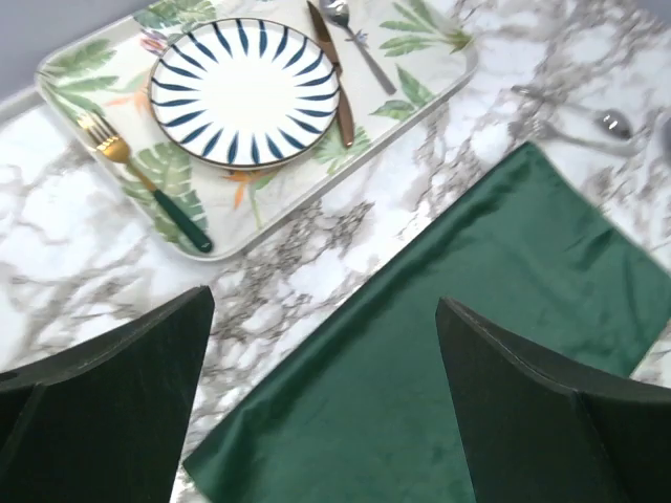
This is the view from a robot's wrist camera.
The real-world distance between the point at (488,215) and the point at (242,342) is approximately 29.1cm.
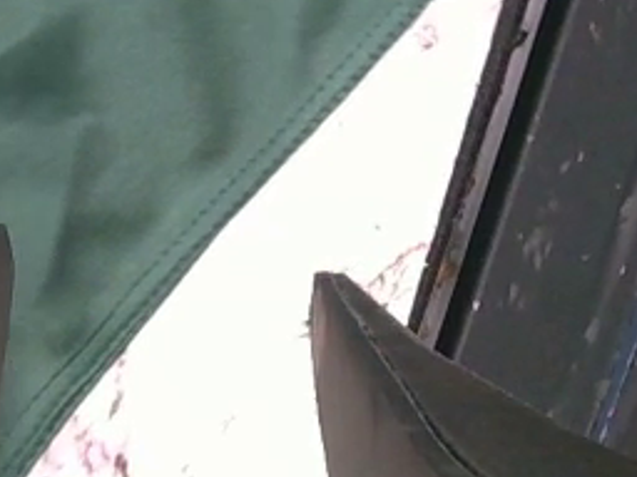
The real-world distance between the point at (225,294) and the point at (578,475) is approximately 16.7cm.
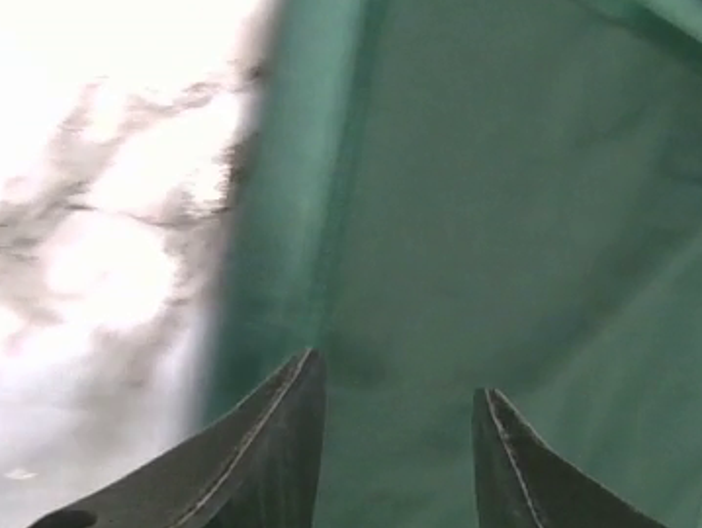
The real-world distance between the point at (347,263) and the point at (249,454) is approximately 9.2cm.
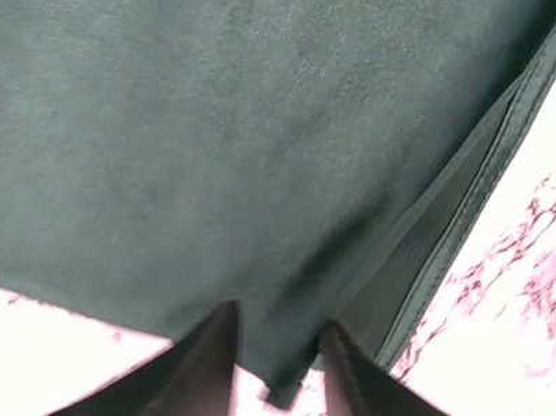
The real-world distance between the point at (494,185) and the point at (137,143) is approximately 10.1cm.
